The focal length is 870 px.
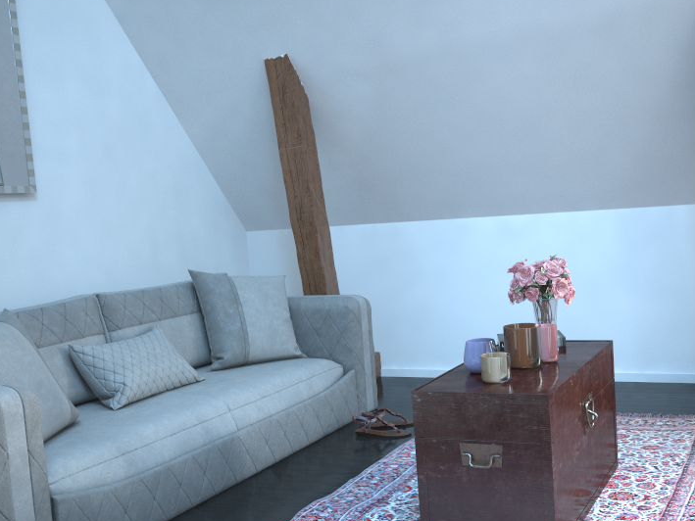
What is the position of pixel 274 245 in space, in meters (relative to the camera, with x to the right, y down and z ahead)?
(-0.47, -0.10, 5.68)

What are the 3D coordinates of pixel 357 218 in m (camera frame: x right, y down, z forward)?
(0.06, -0.25, 5.35)

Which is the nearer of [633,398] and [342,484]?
[342,484]

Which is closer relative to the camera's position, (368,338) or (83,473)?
(83,473)

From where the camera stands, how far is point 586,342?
10.5ft

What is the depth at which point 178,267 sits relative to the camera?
517 centimetres

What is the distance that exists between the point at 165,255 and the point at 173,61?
3.54ft

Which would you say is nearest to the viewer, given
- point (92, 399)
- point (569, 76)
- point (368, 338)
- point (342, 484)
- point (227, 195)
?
point (342, 484)

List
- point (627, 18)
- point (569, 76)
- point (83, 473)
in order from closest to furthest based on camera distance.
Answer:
1. point (83, 473)
2. point (627, 18)
3. point (569, 76)

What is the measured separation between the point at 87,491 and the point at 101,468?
0.12 m

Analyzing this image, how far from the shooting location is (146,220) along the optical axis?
16.2 ft

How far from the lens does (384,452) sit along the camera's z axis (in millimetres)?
3687

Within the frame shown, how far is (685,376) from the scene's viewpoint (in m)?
4.52

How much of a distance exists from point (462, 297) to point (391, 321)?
19.5 inches

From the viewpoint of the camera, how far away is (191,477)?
3160 millimetres

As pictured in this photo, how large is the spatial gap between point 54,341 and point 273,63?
196 centimetres

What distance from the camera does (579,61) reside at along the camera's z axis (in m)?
4.07

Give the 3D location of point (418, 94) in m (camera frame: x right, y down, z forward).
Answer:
(0.37, -0.86, 4.52)

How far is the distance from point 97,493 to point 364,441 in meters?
1.43

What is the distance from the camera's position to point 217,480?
329 centimetres

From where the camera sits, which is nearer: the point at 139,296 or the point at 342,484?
the point at 342,484

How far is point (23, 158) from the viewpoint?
13.7 ft

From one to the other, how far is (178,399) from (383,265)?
2104 mm
